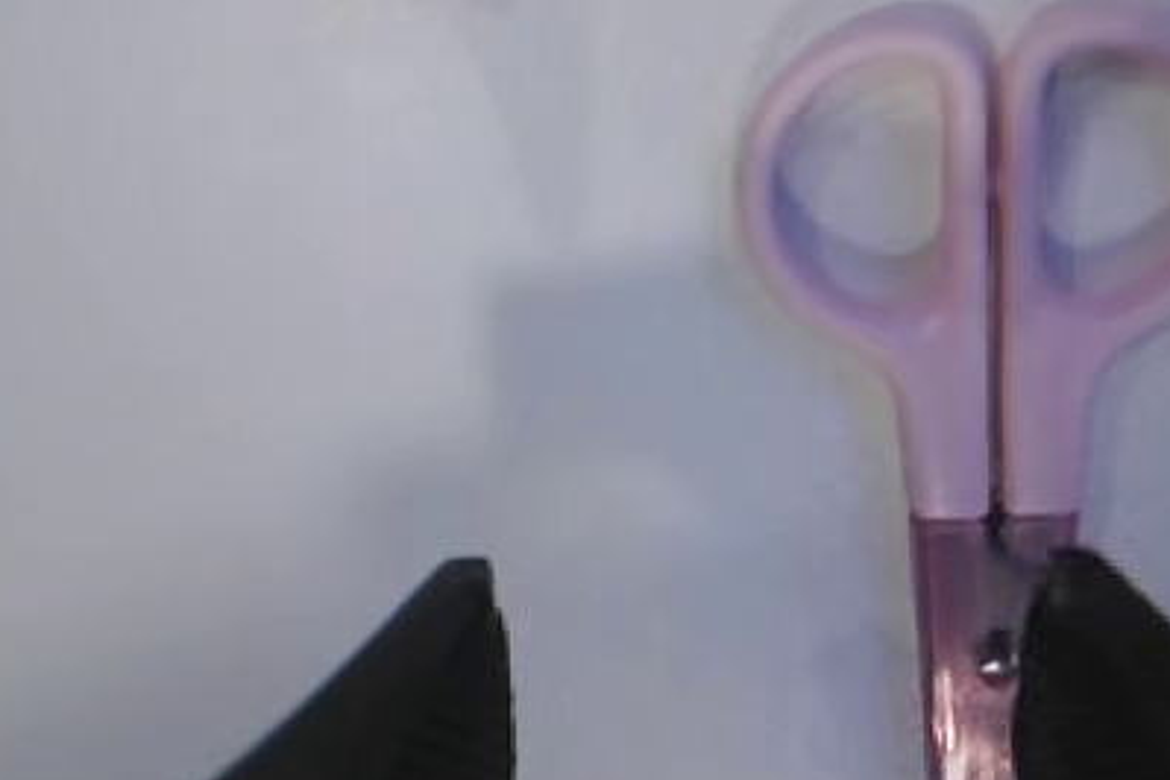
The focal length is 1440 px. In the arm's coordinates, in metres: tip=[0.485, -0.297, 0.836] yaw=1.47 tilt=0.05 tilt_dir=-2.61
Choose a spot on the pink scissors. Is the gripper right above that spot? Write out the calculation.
Pink scissors: at (998, 233)
Where the gripper would land: (762, 378)
Error right in the image ≈ 0.024 m
Error up in the image ≈ 0.018 m
Image right, in the arm's axes = (cos(yaw), sin(yaw)) = (cos(1.47), sin(1.47)) = (0.101, 0.995)
Image up, in the arm's axes = (-sin(yaw), cos(yaw)) = (-0.995, 0.101)
Move = error right · image right + error up · image up = 0.024 · (0.101, 0.995) + 0.018 · (-0.995, 0.101) = (-0.015, 0.026) m
Target = tip + move = (0.485, -0.297) + (-0.015, 0.026) = (0.470, -0.271) m
Length of the move = √((-0.015)² + 0.026²) = 0.030 m
Lined up (within 0.02 m)? 0.030 ≥ 0.02, so no
